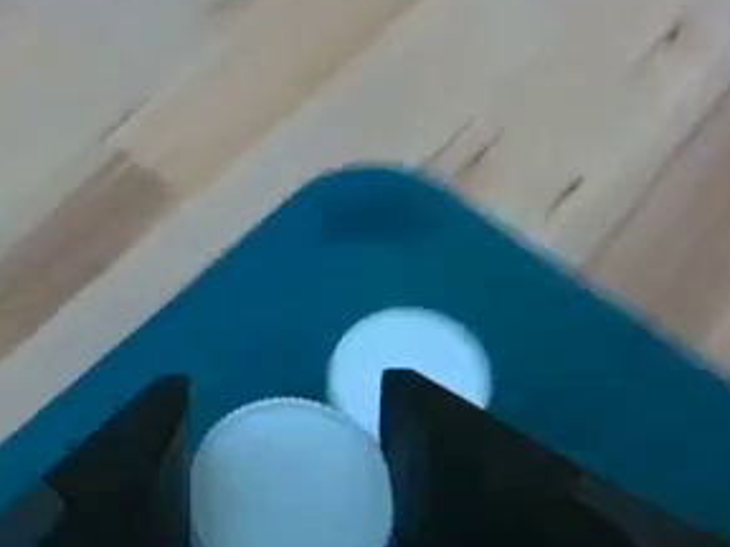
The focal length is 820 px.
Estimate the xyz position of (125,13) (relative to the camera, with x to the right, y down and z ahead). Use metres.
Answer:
(-0.085, -0.092, 0.280)

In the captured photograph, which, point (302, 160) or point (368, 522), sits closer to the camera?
point (368, 522)

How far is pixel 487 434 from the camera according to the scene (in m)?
0.087

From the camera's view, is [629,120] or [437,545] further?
[629,120]

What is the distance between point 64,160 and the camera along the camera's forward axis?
24.3cm

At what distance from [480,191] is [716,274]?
0.210ft

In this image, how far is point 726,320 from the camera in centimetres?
22.8

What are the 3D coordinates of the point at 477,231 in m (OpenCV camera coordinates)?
(0.020, -0.008, 0.157)

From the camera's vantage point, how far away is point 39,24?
276mm

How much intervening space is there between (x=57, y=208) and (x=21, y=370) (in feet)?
0.176

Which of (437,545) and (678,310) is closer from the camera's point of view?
(437,545)

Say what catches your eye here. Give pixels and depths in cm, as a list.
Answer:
- white-capped medicine bottle [290, 505]: 10.1 cm

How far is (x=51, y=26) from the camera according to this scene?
27.5 centimetres

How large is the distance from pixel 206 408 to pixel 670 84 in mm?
192

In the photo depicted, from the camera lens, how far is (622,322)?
0.147 m

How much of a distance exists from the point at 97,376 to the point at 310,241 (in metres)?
0.048

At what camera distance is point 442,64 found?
27.4 centimetres

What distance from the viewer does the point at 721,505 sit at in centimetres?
15.0
